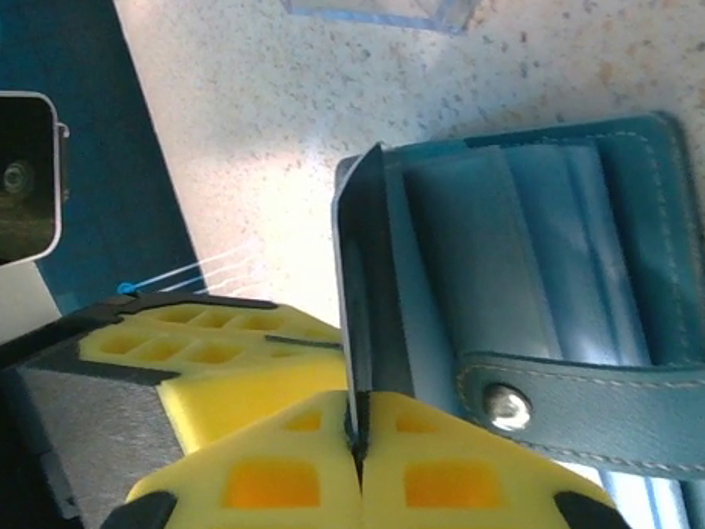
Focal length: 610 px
Horizontal and vertical move so the jaws point at the small blue folding wallet, in millimetres?
Answer: 35 right; 12 up
Where along the depth axis is the small blue folding wallet, counting from the camera, in millimetres?
Answer: 109
